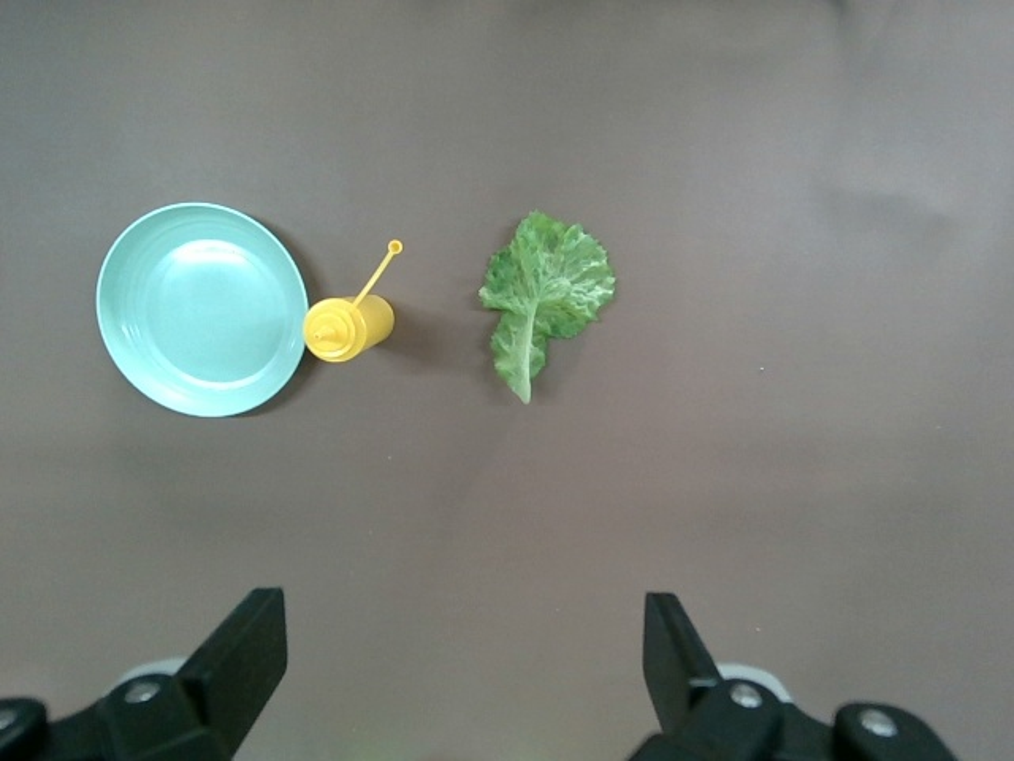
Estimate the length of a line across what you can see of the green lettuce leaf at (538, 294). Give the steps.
Actual size ≈ 14.1 cm
Edges: (492, 351), (588, 235)
Apparent size = √((588 - 492)² + (351 - 235)²) = 151 px
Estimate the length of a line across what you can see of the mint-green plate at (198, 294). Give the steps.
Actual size ≈ 19.9 cm
Edges: (202, 203), (202, 416)
Apparent size = 416 - 203 = 213 px
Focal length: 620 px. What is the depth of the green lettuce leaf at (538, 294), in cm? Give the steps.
Distance = focal length · actual size / apparent size = 620 · 14.1 / 151 = 57.9 cm
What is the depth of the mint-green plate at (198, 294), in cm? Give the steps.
Distance = focal length · actual size / apparent size = 620 · 19.9 / 213 = 57.9 cm
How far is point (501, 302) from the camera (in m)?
0.577
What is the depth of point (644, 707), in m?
0.666
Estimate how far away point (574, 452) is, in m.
0.619
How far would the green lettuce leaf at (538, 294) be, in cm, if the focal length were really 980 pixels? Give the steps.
Distance = focal length · actual size / apparent size = 980 · 14.1 / 151 = 91.5 cm
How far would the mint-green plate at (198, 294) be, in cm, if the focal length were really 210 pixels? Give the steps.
Distance = focal length · actual size / apparent size = 210 · 19.9 / 213 = 19.6 cm
